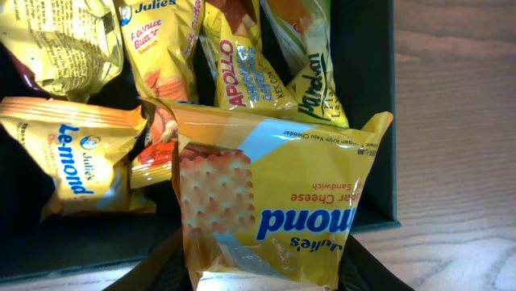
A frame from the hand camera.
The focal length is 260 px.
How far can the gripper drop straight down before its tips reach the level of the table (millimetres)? ~99 mm
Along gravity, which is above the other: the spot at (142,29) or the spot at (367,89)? The spot at (367,89)
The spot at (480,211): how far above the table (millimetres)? ~0 mm
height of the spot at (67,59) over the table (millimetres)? ~29 mm
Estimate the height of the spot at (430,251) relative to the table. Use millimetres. ~0 mm
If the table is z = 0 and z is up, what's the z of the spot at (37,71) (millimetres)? ~34 mm
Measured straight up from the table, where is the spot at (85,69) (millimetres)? ~29 mm
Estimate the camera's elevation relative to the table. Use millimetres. ~190 mm
